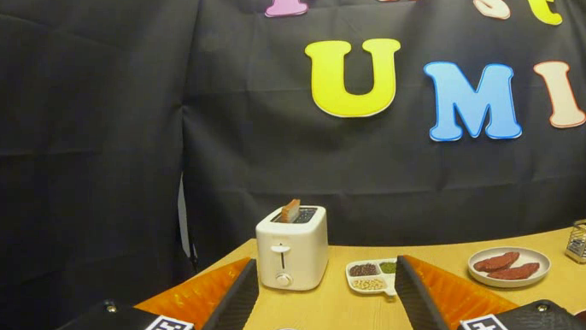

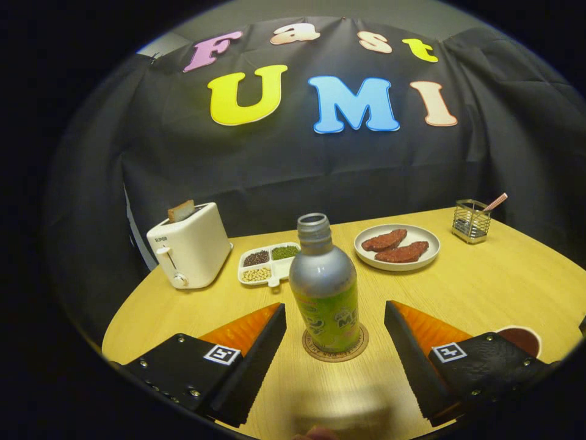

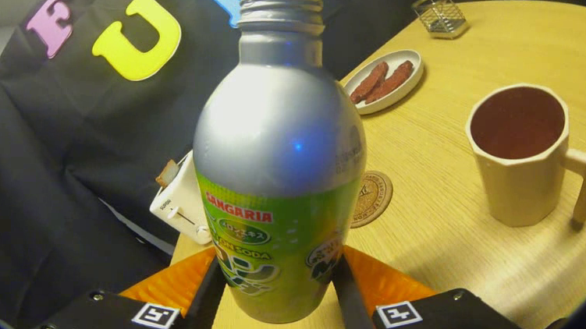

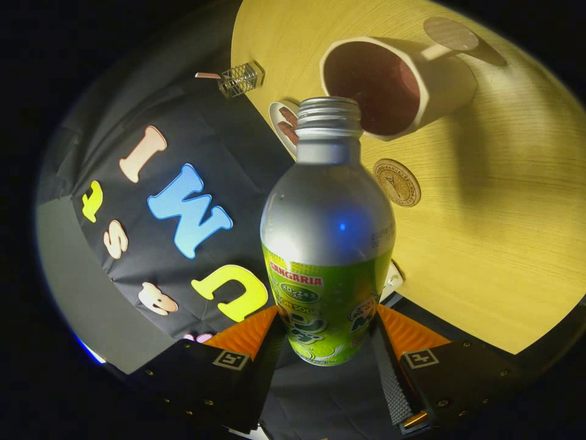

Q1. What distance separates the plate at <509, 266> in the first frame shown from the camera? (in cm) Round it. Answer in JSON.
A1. {"value_cm": 44}

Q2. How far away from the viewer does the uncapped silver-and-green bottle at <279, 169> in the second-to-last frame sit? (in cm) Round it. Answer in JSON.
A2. {"value_cm": 7}

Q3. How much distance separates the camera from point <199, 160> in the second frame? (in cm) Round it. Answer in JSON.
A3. {"value_cm": 65}

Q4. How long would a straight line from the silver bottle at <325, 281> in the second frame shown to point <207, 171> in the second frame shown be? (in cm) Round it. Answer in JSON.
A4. {"value_cm": 67}

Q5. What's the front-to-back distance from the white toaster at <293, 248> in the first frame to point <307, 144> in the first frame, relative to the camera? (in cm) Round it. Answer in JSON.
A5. {"value_cm": 38}

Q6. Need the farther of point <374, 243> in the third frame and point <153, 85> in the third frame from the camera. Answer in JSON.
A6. {"value": "point <153, 85> in the third frame"}

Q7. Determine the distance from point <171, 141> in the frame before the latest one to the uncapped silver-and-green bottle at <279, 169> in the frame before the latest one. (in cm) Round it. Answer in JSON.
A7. {"value_cm": 82}

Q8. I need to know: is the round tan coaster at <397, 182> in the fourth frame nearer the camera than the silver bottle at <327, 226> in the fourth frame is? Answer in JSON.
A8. {"value": false}

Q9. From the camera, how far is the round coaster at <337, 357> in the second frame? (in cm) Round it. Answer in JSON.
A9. {"value_cm": 19}

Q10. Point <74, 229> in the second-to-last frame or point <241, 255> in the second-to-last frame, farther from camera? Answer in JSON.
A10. {"value": "point <74, 229> in the second-to-last frame"}

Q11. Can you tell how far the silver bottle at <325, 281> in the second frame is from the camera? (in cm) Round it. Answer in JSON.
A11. {"value_cm": 14}

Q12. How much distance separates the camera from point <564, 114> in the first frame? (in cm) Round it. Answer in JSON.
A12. {"value_cm": 63}

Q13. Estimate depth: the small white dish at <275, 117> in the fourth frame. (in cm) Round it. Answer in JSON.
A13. {"value_cm": 49}

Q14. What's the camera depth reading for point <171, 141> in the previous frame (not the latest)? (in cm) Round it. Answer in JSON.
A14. {"value_cm": 78}

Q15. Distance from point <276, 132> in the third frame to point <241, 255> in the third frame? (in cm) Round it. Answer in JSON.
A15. {"value_cm": 6}

